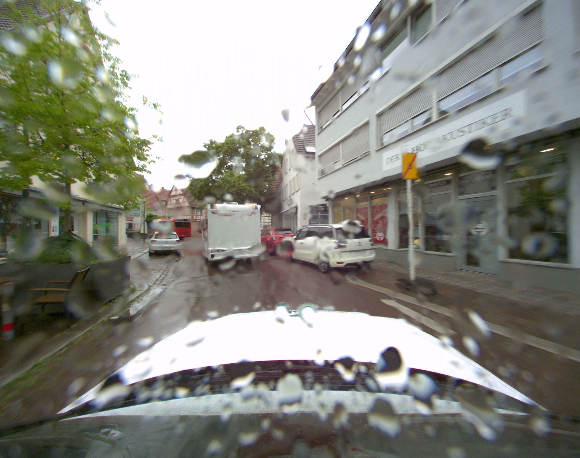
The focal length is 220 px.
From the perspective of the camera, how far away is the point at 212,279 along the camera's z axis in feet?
27.6

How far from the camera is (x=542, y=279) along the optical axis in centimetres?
497

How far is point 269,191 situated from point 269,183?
1647 millimetres

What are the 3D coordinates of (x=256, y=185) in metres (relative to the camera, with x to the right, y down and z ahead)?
(-4.07, -4.58, 23.71)

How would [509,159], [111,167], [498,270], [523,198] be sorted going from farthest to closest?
[523,198], [509,159], [498,270], [111,167]

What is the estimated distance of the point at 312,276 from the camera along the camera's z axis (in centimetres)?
785

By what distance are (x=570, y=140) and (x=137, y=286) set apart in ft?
34.7

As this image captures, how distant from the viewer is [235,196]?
816 inches

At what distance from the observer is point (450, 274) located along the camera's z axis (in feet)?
20.5

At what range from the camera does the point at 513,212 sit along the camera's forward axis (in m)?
10.7

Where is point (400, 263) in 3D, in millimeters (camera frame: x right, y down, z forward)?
(4133, 1353, 8398)

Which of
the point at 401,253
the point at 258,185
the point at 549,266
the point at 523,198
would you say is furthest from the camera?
the point at 258,185

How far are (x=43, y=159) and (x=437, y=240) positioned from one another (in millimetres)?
12028

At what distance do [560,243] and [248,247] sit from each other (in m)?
8.99

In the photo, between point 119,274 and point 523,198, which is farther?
point 523,198

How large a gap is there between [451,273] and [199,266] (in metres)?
9.15

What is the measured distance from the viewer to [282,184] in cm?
2539

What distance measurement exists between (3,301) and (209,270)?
218 inches

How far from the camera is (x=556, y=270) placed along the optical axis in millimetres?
4776

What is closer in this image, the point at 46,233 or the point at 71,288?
the point at 71,288

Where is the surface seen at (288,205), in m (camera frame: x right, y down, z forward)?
(-0.58, -2.26, 22.15)

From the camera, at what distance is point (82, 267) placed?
401cm

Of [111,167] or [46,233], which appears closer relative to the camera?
[111,167]
